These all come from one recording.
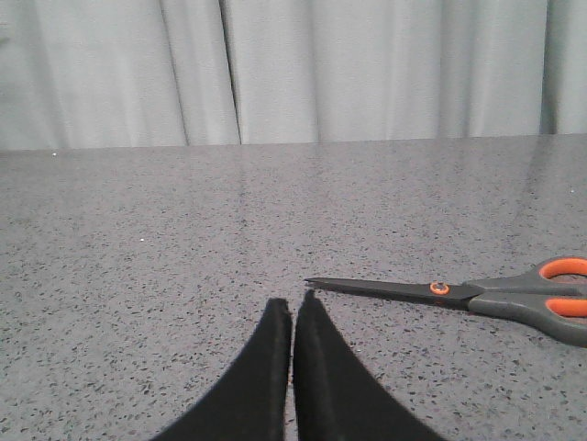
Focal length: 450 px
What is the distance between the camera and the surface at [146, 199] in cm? 44.4 centimetres.
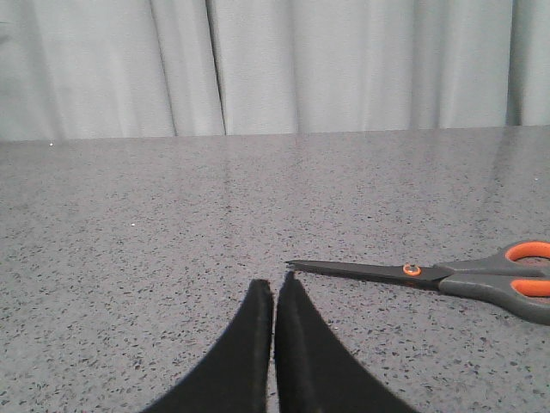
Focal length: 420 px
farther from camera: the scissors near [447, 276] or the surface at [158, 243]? The surface at [158, 243].
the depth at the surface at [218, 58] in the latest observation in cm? 57.3 centimetres.
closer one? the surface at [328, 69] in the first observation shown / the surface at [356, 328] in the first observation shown The surface at [356, 328] in the first observation shown.
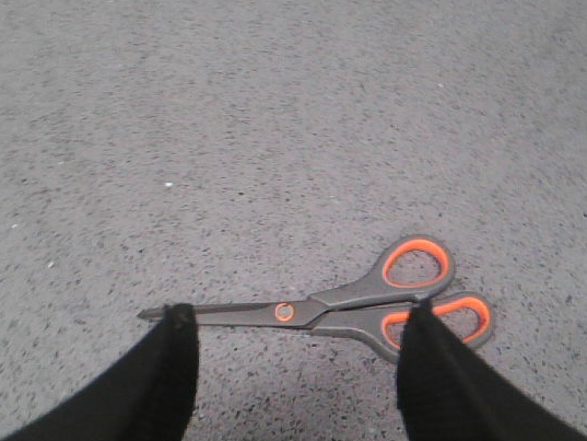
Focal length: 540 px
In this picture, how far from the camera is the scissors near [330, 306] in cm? 31.3 centimetres.
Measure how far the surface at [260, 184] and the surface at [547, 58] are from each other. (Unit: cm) 28.4 centimetres.
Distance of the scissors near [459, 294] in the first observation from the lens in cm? 26.6 centimetres.
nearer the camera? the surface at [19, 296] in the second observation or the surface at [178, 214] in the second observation The surface at [19, 296] in the second observation.
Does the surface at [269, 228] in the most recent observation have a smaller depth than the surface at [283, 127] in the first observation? Yes.
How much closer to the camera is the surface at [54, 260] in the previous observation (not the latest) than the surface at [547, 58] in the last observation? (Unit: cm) 14.6 centimetres.
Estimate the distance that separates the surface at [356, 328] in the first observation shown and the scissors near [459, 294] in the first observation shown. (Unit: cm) 6.5 centimetres.
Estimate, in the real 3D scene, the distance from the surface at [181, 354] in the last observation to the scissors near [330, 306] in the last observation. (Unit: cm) 22.2 centimetres.
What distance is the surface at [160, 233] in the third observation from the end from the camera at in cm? 37.2 centimetres.
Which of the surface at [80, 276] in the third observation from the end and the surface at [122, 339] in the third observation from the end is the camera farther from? The surface at [80, 276] in the third observation from the end.
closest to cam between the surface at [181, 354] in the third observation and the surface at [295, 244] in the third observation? The surface at [181, 354] in the third observation.
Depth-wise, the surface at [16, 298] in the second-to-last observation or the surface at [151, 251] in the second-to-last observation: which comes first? The surface at [16, 298] in the second-to-last observation.
